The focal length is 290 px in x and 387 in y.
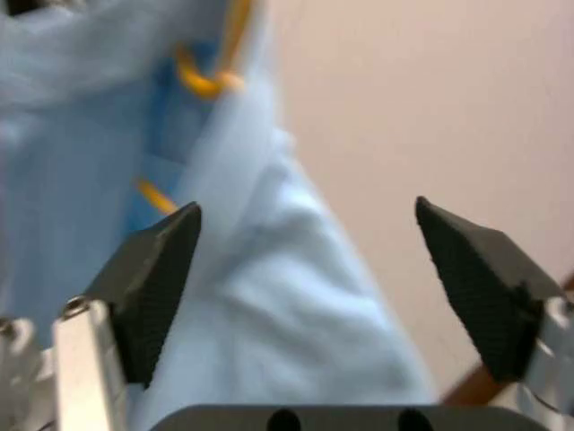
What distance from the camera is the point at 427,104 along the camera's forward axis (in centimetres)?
61.2

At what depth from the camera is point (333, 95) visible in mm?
692

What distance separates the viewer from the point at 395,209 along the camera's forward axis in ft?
2.139

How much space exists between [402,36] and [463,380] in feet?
1.855

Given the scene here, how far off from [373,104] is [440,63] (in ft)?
0.471

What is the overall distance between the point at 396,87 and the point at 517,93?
220 mm

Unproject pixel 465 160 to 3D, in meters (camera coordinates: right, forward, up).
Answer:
(0.369, 0.590, 0.087)

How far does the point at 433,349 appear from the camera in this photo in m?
0.637

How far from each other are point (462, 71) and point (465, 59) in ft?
0.058

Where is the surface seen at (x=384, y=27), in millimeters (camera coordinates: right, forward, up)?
(220, 637, 313)

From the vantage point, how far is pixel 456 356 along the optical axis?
618 millimetres

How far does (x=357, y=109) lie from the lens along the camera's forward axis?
67.1 cm

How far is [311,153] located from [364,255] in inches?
8.90

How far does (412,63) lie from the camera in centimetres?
61.9

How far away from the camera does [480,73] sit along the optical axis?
0.572 metres

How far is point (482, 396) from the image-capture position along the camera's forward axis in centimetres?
56.6

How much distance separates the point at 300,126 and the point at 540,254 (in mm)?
534

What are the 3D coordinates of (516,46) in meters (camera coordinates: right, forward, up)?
(0.442, 0.549, 0.244)
